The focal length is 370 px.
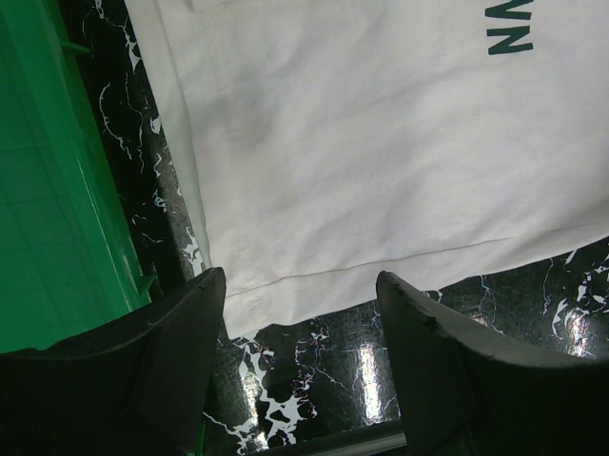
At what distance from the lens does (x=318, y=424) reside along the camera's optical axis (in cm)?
29.8

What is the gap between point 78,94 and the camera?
0.589 ft

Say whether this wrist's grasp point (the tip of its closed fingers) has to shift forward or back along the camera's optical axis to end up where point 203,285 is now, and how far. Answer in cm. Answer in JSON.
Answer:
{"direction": "back", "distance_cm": 3.0}

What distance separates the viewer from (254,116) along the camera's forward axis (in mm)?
208

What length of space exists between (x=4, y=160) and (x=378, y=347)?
0.868ft

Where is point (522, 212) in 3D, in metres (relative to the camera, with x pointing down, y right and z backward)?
(-0.013, 0.148, -0.252)

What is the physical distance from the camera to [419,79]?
0.21m

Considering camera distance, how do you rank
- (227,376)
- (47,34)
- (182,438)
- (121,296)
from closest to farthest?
1. (182,438)
2. (47,34)
3. (121,296)
4. (227,376)

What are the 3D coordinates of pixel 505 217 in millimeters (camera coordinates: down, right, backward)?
(-10, 136, -252)

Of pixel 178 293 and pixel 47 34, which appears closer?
pixel 178 293

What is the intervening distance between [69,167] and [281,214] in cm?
11.5

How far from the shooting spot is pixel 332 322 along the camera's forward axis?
266 mm

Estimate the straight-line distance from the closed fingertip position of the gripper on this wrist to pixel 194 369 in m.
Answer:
0.06

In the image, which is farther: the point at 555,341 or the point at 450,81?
the point at 555,341

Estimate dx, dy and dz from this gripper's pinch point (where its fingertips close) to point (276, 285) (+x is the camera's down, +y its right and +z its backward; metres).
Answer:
(0.016, -0.017, -0.095)

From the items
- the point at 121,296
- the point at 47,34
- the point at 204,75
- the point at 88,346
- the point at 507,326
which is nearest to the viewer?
the point at 88,346

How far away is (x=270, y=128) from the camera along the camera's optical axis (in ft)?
0.69

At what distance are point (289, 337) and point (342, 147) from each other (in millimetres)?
138

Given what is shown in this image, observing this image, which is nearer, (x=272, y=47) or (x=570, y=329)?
(x=272, y=47)

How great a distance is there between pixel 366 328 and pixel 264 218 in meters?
0.12

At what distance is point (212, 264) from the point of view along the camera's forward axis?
23.2 centimetres

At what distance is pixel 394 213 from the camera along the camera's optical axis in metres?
0.24

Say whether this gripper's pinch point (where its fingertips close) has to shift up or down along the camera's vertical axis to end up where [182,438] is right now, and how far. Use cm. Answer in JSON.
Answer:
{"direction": "down", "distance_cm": 3.7}

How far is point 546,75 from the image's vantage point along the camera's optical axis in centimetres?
22.5

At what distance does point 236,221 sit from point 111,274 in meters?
0.08

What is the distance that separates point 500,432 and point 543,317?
28.5cm

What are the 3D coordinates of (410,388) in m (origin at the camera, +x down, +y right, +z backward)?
(0.045, 0.030, -0.106)
